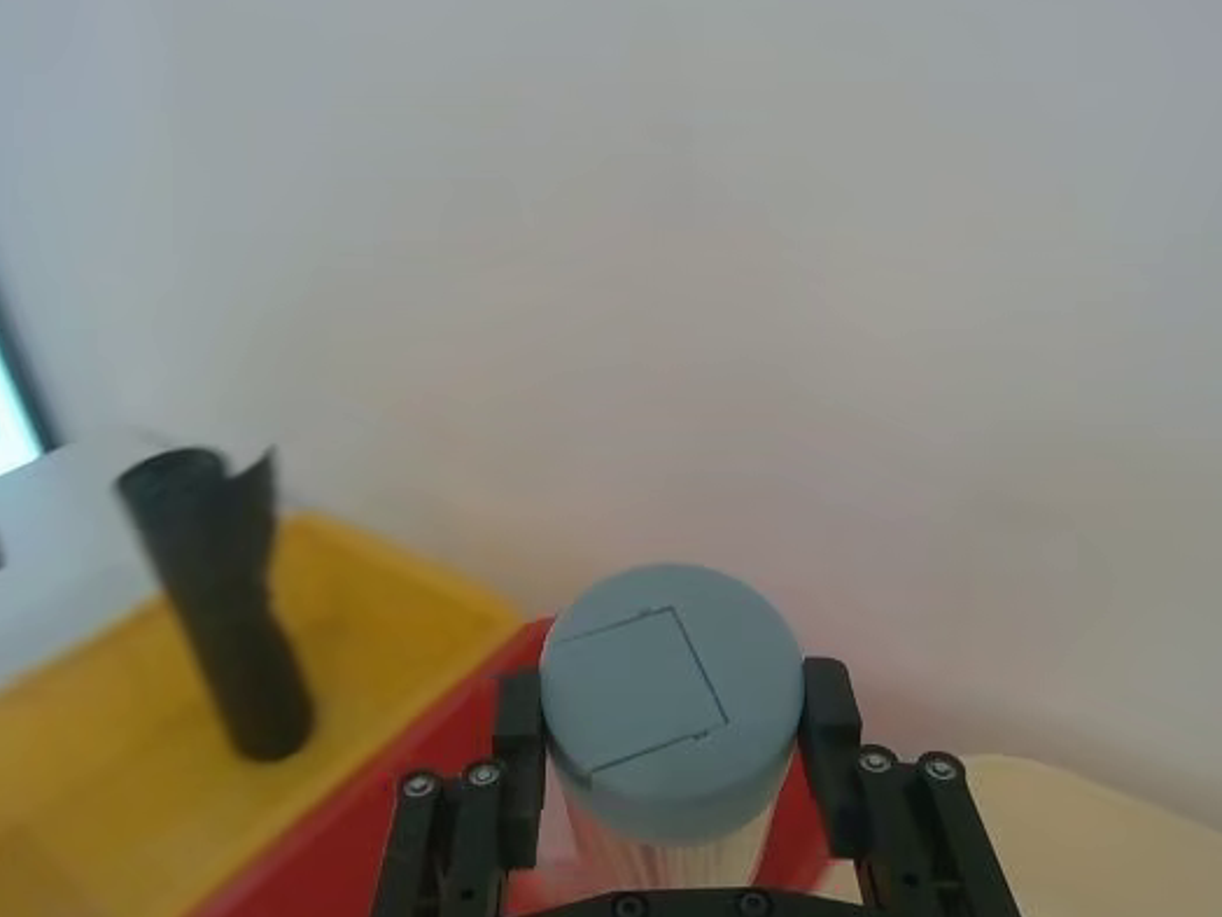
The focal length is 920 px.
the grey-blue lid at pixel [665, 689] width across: 0.05 m
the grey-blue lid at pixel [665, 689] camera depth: 0.16 m
